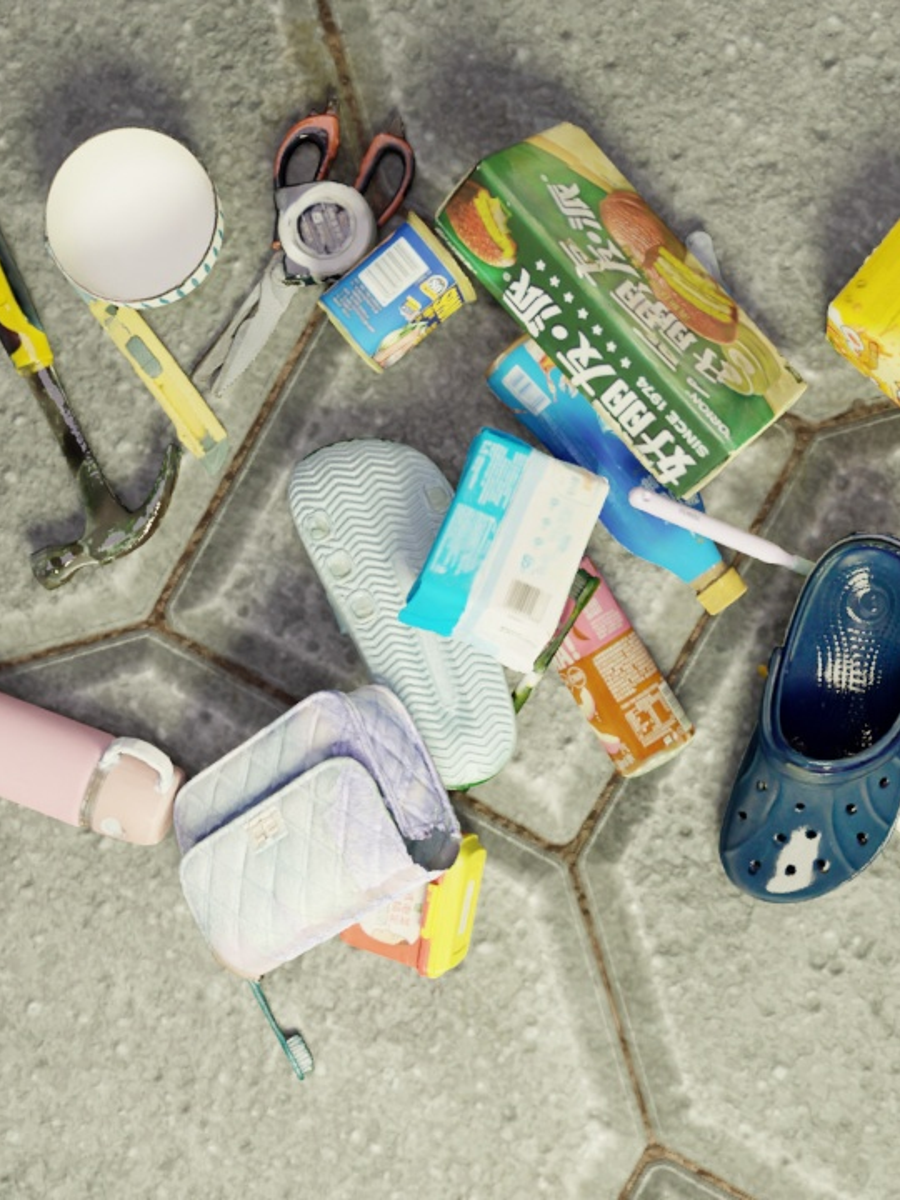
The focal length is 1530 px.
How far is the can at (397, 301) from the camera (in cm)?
99.2
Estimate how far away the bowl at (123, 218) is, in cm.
102.3
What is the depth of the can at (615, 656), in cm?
100.3
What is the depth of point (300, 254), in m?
1.033
